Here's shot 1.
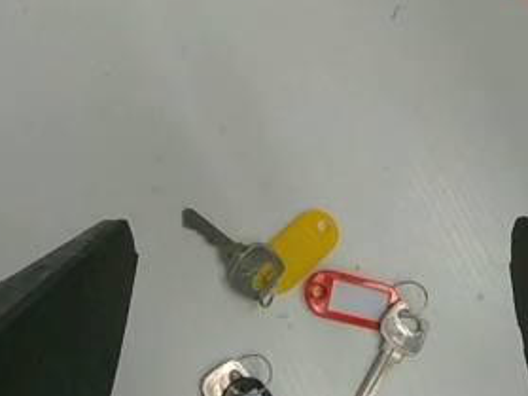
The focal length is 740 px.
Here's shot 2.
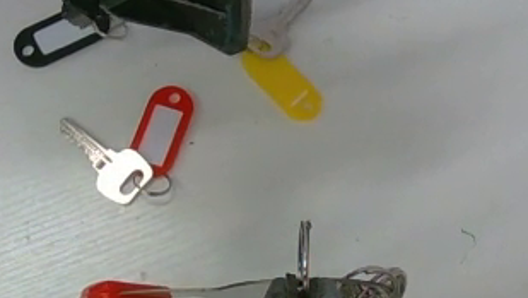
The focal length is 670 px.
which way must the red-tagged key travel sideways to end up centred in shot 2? right
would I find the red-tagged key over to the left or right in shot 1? right
